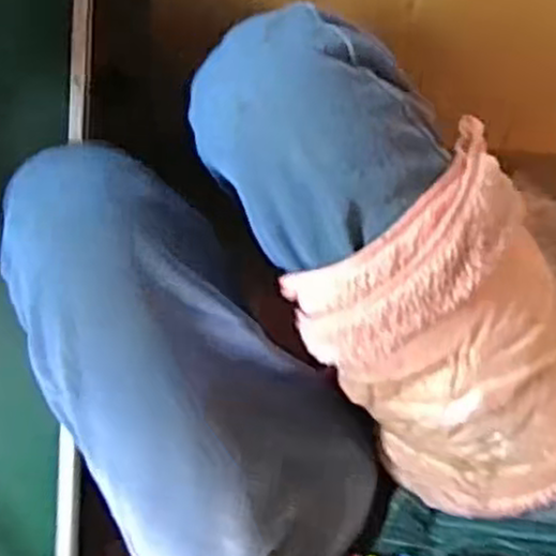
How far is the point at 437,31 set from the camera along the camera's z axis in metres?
0.56

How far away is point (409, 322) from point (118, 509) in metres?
0.22

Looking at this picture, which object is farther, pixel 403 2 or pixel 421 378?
pixel 403 2

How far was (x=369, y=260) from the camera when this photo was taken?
16.28 inches

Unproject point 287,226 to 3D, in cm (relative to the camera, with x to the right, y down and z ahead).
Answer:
(0.5, -2.7, 43.0)

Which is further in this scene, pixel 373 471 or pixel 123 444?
pixel 373 471

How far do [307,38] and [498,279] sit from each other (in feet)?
0.51

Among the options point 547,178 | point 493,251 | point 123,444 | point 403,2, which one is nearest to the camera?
point 493,251

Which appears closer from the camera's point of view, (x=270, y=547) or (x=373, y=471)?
(x=270, y=547)

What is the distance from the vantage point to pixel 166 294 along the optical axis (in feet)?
1.41

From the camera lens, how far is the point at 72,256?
0.42 metres

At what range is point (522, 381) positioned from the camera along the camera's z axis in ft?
1.41

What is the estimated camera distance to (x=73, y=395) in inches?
17.58

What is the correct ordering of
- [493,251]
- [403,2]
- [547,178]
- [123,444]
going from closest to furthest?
[493,251] < [123,444] < [403,2] < [547,178]

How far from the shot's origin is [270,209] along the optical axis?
43.0 cm

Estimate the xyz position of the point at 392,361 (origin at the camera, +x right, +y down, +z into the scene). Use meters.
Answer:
(0.059, 0.043, 0.428)

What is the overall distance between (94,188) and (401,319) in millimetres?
173

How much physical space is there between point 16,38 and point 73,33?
0.167 ft

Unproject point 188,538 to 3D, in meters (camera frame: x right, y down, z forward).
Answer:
(-0.054, 0.154, 0.482)

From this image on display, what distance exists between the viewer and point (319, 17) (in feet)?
1.39

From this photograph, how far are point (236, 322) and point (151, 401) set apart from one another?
6.4cm

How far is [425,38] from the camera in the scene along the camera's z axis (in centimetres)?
56.9

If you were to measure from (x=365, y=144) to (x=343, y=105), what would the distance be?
22 mm
